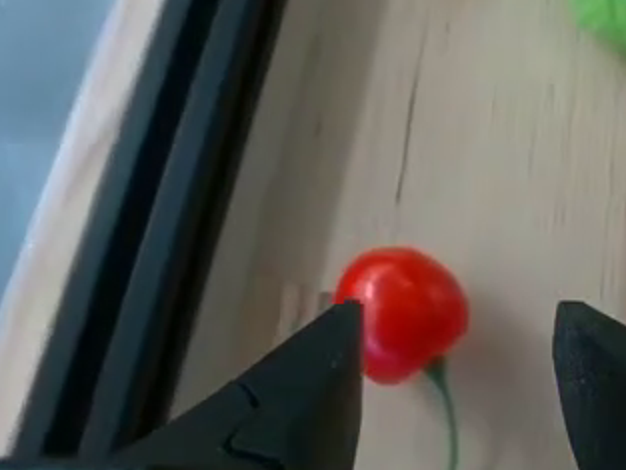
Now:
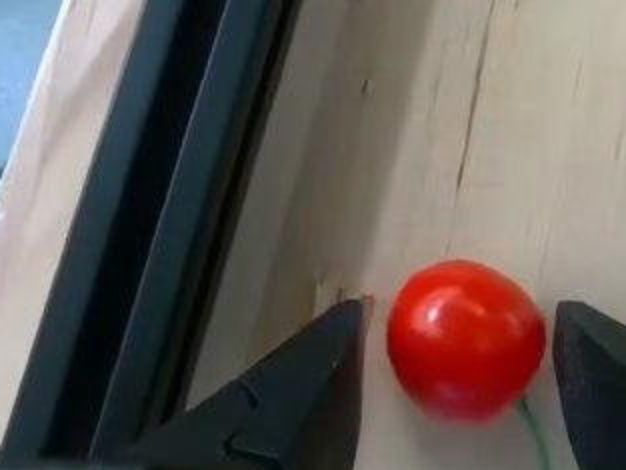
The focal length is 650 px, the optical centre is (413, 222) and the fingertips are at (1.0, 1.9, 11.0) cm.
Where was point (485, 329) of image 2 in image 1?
[411, 298]
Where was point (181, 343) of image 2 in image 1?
[168, 333]
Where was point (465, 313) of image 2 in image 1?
[395, 285]
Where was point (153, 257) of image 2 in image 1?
[140, 262]
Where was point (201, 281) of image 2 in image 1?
[185, 282]
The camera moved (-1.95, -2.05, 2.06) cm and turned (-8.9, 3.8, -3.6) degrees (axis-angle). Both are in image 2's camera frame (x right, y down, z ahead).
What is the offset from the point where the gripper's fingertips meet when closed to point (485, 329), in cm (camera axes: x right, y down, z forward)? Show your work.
Match in image 1: (411, 298)
Lens distortion: small
Without the rotation = (411, 298) rotated by (8.9, -3.8, 3.6) degrees = (366, 195)
Shift in y = 195 - 329 = -134 px
Pixels from centre = 195 - 222 = -27 px
Depth = (focal length * move down - pixels from centre * move ahead) / shift = (650 * (-2.05) - (-27) * 2.06) / (-134) = (-1332.5 - (-55.62)) / (-134) = -1276.88 / (-134) = 9.5 cm
Right of the camera = (x - centre x) * depth / focal length = (485 - 413) * 9.5 / 650 = 1.1 cm
Down from the camera = (y - centre y) * depth / focal length = (329 - 222) * 9.5 / 650 = 1.6 cm
Offset = (right, down, depth) - fingertips = (1.1, 1.6, 9.5) - (1.0, 1.9, 11.0) = (0.1, -0.3, -1.5) cm
If I closed now, would that point be between the fingertips? yes
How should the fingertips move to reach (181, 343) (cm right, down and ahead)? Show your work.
Match in image 1: (168, 333)
Lens distortion: small
Without the rotation = (168, 333) rotated by (8.9, -3.8, 3.6) degrees = (117, 216)
Shift in y = 216 - 343 = -127 px
Pixels from centre = 216 - 222 = -6 px
Depth = (focal length * move down - pixels from centre * move ahead) / shift = (650 * (-2.05) - (-6) * 2.06) / (-127) = (-1332.5 - (-12.36)) / (-127) = -1320.14 / (-127) = 10.4 cm
Right of the camera = (x - centre x) * depth / focal length = (181 - 413) * 10.4 / 650 = -3.7 cm
Down from the camera = (y - centre y) * depth / focal length = (343 - 222) * 10.4 / 650 = 1.9 cm
Offset = (right, down, depth) - fingertips = (-3.7, 1.9, 10.4) - (1.0, 1.9, 11.0) = (-4.7, 0.0, -0.6) cm
If I closed now, would that point be between the fingertips? maybe
